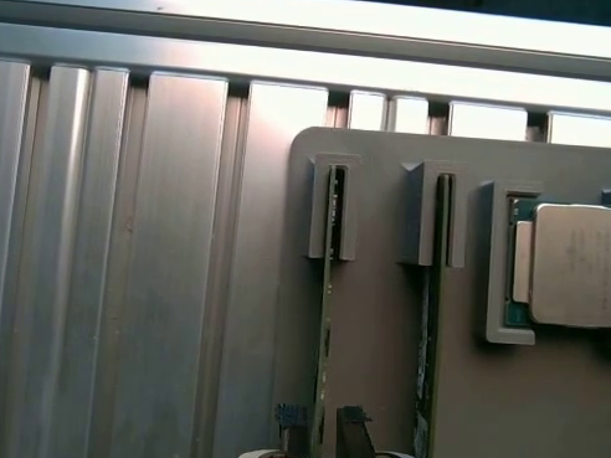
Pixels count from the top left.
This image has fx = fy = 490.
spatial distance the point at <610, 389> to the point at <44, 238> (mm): 225
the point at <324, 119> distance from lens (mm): 194
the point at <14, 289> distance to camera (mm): 188
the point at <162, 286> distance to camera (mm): 189
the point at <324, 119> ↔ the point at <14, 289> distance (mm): 139
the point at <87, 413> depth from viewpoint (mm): 187
